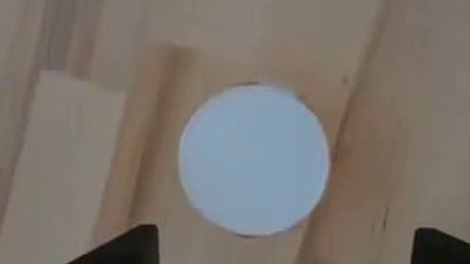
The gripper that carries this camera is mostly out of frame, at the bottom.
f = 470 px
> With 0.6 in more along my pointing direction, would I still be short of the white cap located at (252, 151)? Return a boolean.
true
